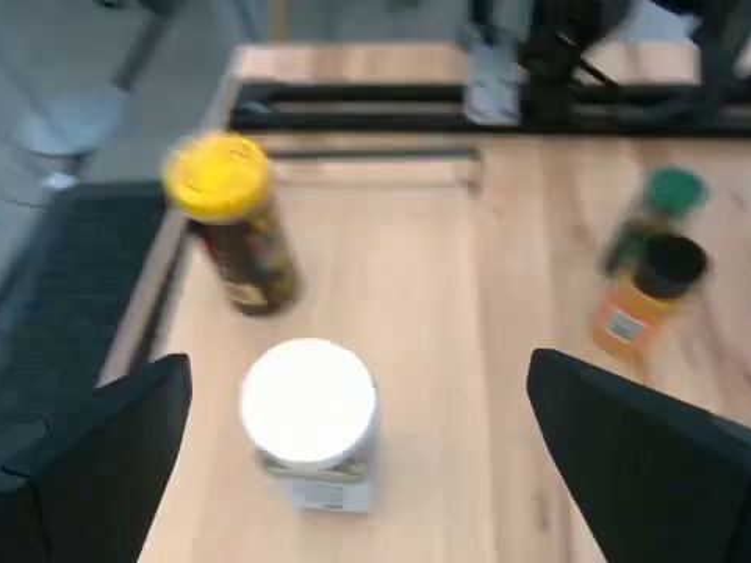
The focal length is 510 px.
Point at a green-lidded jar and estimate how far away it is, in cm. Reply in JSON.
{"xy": [673, 194], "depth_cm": 38.4}
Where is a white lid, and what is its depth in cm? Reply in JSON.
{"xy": [309, 391], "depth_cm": 17.8}
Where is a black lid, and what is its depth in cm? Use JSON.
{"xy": [670, 272], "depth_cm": 34.2}
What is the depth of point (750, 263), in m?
0.462
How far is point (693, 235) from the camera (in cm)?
48.4
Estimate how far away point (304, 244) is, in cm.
34.9
